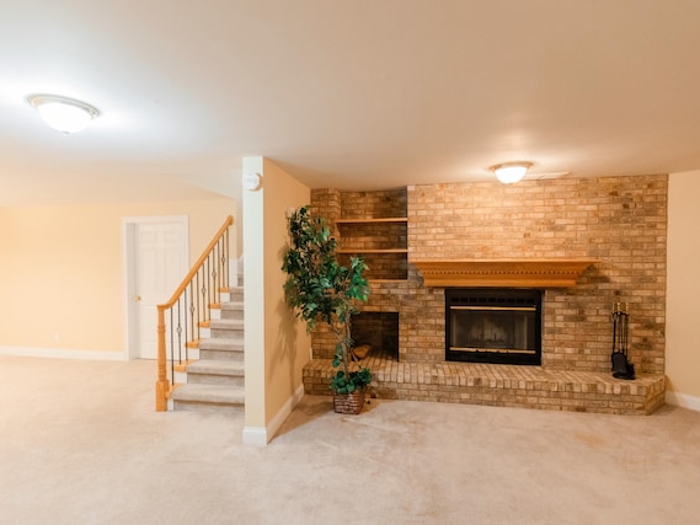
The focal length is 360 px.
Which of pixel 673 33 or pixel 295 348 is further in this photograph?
pixel 295 348

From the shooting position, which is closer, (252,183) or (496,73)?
(496,73)

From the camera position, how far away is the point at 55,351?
17.6 ft

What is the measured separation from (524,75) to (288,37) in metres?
1.04

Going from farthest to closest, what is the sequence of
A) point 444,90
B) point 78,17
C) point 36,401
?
point 36,401 → point 444,90 → point 78,17

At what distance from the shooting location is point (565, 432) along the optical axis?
3.14 meters

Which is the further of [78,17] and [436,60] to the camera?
[436,60]

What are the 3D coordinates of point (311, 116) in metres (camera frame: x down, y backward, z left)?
(-0.83, -2.05, 0.22)

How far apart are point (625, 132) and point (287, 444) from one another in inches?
128

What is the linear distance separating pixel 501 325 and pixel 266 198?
2999 millimetres

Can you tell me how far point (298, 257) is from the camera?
11.1 ft

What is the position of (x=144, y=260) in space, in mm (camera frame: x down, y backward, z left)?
(-36, -5201, 2995)

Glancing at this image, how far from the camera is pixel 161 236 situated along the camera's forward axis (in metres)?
5.15

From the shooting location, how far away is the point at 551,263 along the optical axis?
3693 millimetres

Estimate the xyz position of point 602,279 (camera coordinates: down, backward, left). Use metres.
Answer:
(0.18, -3.89, -2.61)

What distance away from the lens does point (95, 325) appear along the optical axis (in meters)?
5.25

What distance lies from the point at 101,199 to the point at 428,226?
4.34m

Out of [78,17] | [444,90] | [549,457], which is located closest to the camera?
[78,17]

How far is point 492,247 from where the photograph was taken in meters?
4.05

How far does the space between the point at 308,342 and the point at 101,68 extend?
128 inches

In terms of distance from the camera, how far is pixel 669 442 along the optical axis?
300 centimetres

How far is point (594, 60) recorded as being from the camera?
1.51 meters

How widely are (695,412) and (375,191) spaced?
3841 mm
